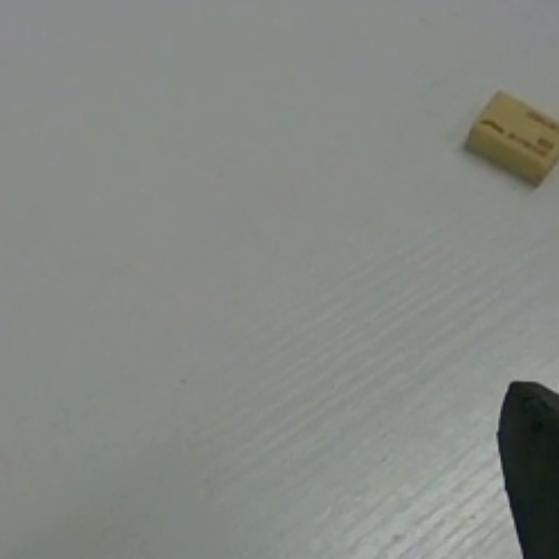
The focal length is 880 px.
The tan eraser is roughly 3.1 cm across.
